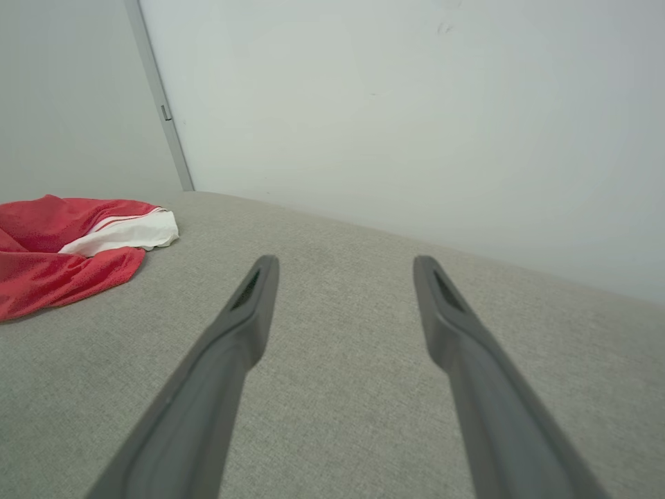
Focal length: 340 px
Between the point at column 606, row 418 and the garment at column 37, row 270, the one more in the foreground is the point at column 606, row 418.
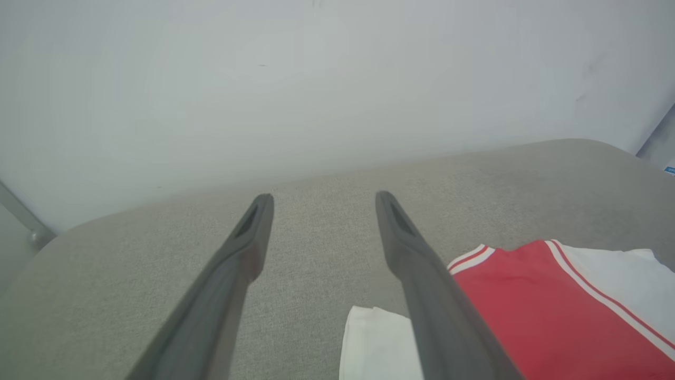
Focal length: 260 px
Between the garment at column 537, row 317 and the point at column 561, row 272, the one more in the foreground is the garment at column 537, row 317.
